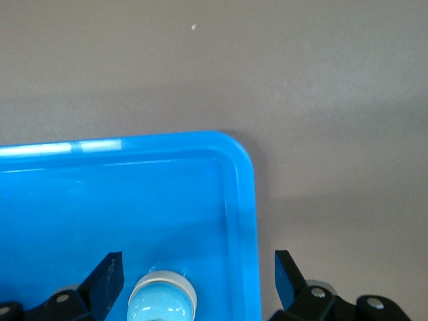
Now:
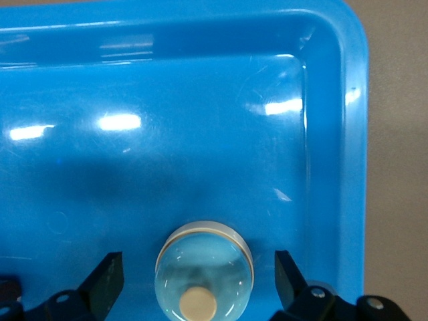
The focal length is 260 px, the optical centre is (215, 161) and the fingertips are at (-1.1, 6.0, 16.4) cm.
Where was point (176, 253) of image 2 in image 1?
[143, 298]
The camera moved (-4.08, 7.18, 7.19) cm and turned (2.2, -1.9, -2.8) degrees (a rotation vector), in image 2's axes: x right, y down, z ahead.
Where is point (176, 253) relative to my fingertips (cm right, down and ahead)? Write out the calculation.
In image 1: (143, 298)
Lens distortion: small
Without the rotation = (143, 298) rotated by (-2.2, 1.9, 2.8) degrees = (144, 306)
Parallax in y = 306 - 253 = 53 px
Pixels from centre = 306 - 161 = 145 px
Depth = (focal length × move down - pixels from centre × move ahead) / parallax = (260 × 7.18 - 145 × 7.19) / 53 = (1866.8 - 1042.55) / 53 = 824.25 / 53 = 15.6 cm
Right of the camera = (x - centre x) × depth / focal length = (176 - 215) × 15.6 / 260 = -2.3 cm
Down from the camera = (y - centre y) × depth / focal length = (253 - 161) × 15.6 / 260 = 5.5 cm
Offset = (right, down, depth) - fingertips = (-2.3, 5.5, 15.6) - (-1.1, 6.0, 16.4) = (-1.2, -0.5, -0.8) cm
Between the fingers? yes
